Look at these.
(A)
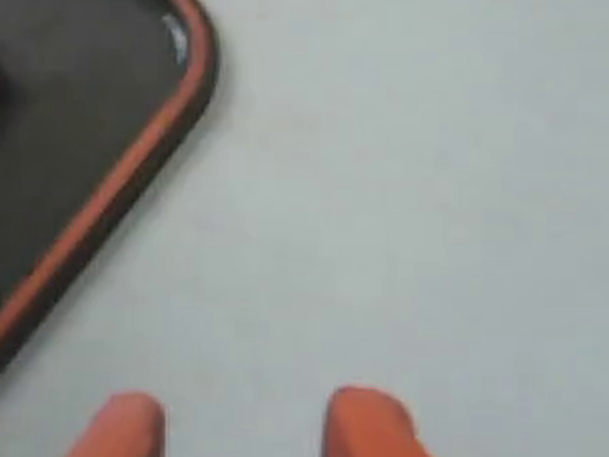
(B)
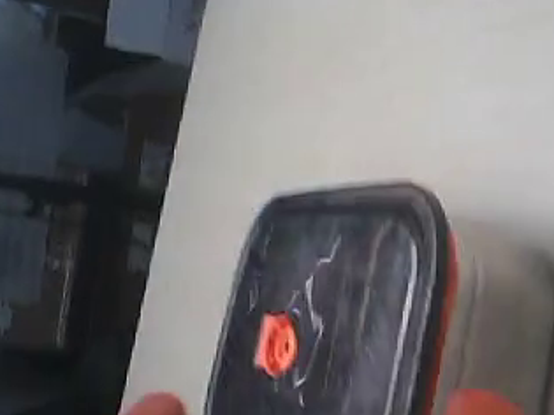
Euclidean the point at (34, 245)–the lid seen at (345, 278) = 202.6 centimeters.
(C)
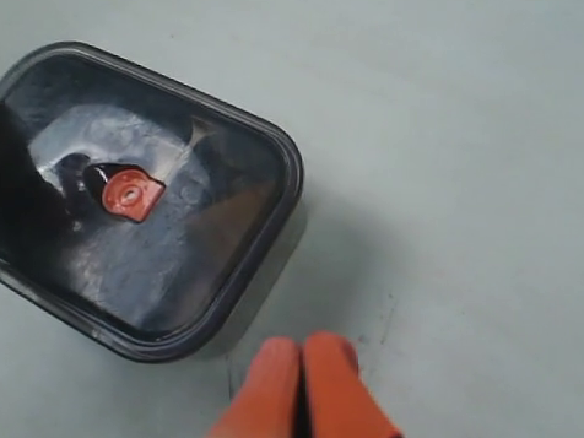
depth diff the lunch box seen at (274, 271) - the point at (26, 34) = -15.2 centimeters.
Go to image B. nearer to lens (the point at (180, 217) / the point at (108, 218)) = The point at (180, 217).
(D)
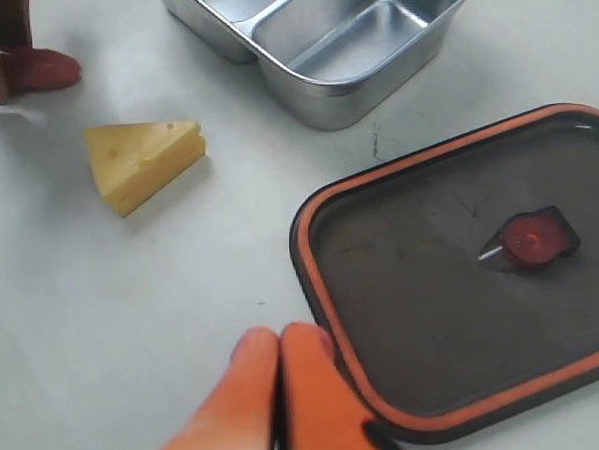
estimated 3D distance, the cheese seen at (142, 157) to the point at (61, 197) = 7.4 centimeters.
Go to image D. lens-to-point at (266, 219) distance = 34.9 centimeters.
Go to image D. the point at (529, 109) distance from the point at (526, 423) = 19.8 centimeters.
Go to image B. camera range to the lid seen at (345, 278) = 37.0 centimeters.
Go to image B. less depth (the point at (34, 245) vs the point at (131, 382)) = The point at (131, 382).
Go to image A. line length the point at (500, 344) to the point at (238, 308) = 9.6 centimeters.
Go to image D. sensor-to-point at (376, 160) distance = 36.5 centimeters.
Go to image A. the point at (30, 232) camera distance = 33.8 centimeters.
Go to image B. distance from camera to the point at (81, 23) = 246.4 centimeters.
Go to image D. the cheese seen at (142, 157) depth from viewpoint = 33.0 centimeters.
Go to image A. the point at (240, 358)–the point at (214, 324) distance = 1.5 centimeters.
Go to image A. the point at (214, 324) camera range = 34.4 centimeters.
